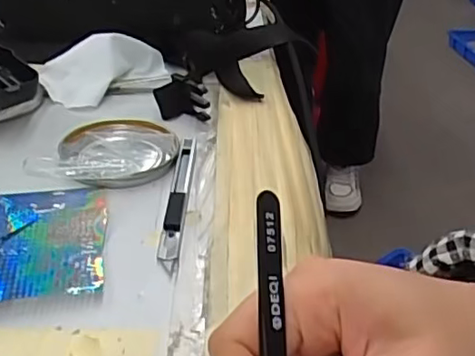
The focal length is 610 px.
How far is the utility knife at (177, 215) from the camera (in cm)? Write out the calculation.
Edges: (187, 138), (165, 271)
Actual span parallel to the image plane ≈ 8.3 cm
Apparent span = √((187 - 165)² + (271 - 138)²) = 135 px
Distance = focal length · actual span / apparent span = 610 · 8.3 / 135 = 37.5 cm
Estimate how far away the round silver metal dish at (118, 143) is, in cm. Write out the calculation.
Edges: (57, 152), (179, 152)
Actual span parallel to the image plane ≈ 8.3 cm
Apparent span = 179 - 57 = 122 px
Distance = focal length · actual span / apparent span = 610 · 8.3 / 122 = 41.5 cm
